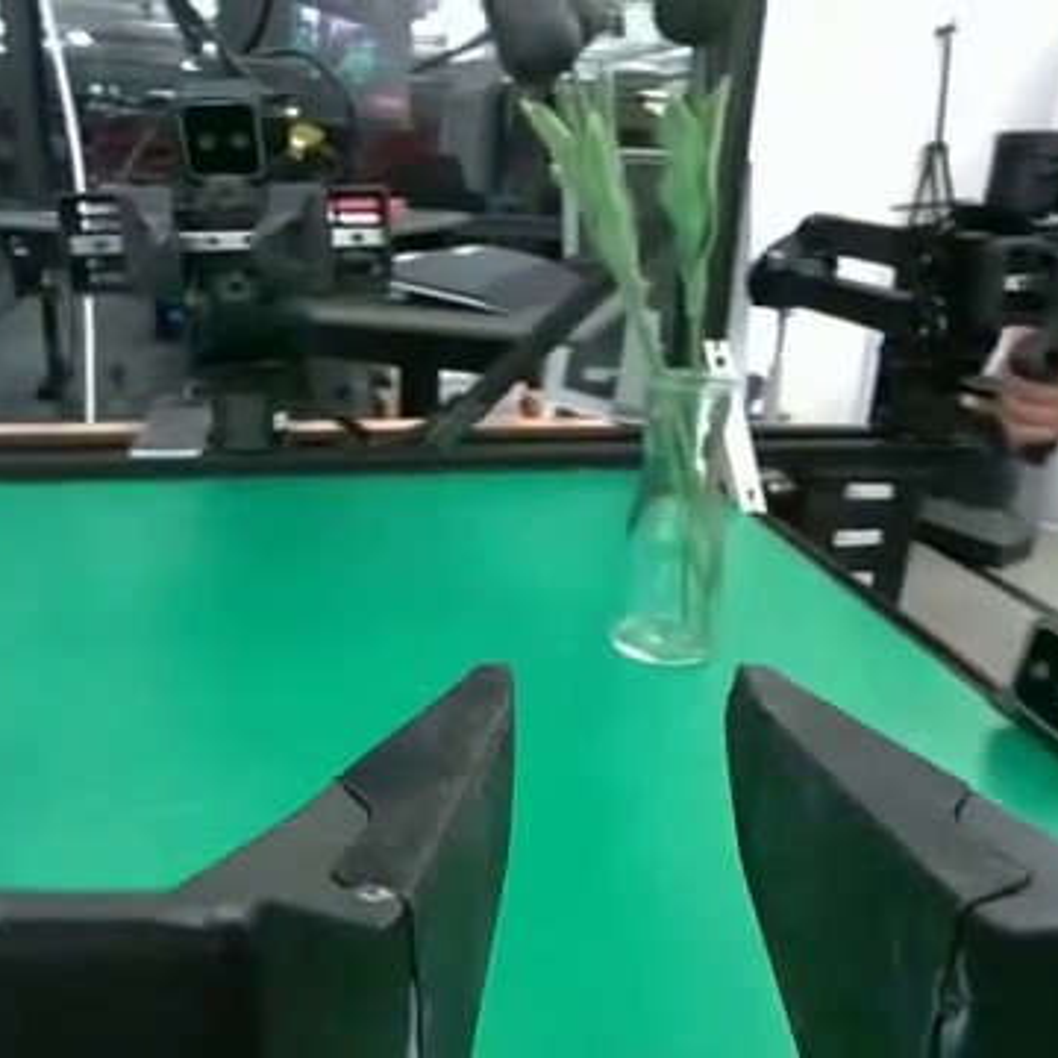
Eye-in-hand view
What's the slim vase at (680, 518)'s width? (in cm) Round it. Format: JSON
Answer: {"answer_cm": 5}
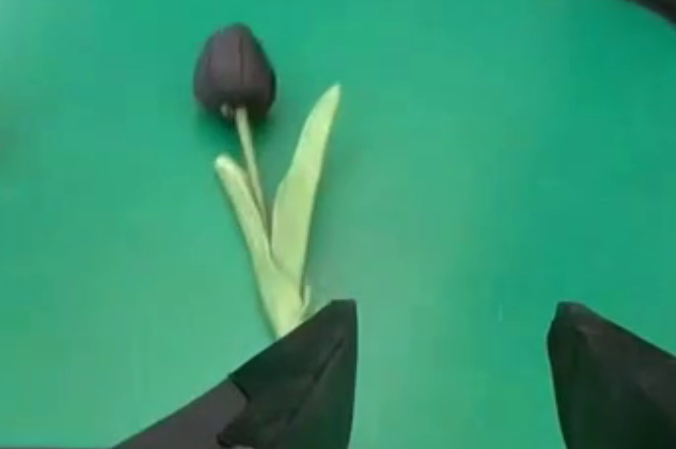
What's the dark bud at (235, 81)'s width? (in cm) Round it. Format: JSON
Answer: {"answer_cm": 3}
